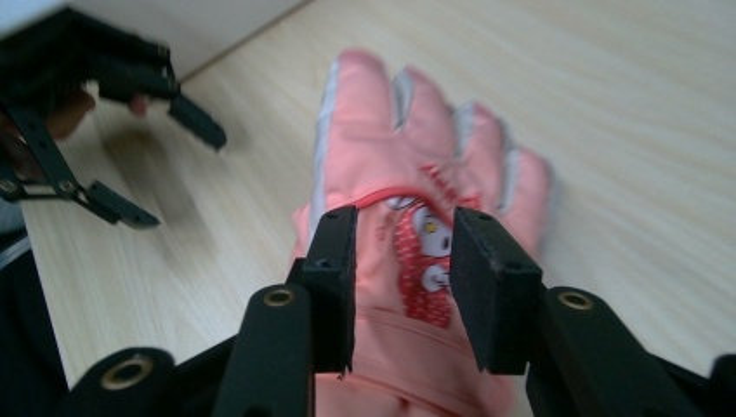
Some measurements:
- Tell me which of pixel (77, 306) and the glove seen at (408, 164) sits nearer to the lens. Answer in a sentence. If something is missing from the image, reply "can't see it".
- The glove seen at (408, 164) is in front.
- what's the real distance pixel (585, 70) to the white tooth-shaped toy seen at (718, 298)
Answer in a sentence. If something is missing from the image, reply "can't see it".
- can't see it
